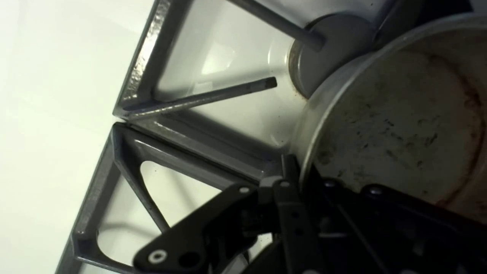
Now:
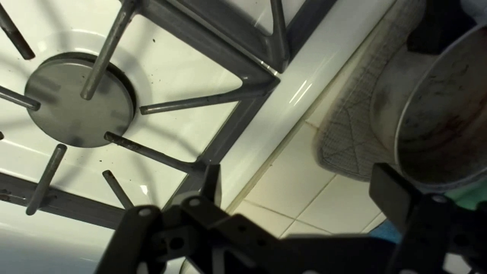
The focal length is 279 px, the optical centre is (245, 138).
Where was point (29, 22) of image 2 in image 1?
[170, 208]
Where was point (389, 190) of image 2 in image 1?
on the gripper
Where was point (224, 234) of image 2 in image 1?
on the gripper
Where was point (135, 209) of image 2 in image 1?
on the gripper
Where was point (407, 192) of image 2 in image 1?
on the gripper
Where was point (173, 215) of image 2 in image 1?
on the gripper
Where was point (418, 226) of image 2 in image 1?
on the gripper
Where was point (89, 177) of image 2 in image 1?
out of view
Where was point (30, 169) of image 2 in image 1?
out of view
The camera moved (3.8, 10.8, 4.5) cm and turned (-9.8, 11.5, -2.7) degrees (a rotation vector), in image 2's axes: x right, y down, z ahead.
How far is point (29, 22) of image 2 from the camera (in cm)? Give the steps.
Match in image 1: (170, 208)
Lens distortion: small
With the camera's turn undone = (170, 208) rotated by (9.8, -11.5, 2.7) degrees = (106, 157)
Disparity in y = 157 - 22 = 135 px
Pixels from centre = 157 - 138 = 19 px
Depth = (focal length * move down - pixels from centre * move ahead) / disparity = (279 * 10.8 - 19 * 4.5) / 135 = (3013.2 - 85.5) / 135 = 2927.7 / 135 = 21.7 cm
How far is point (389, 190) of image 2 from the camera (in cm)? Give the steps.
Match in image 1: it moves with the camera, so can't triangulate
Estimated depth ≈ 13.9 cm
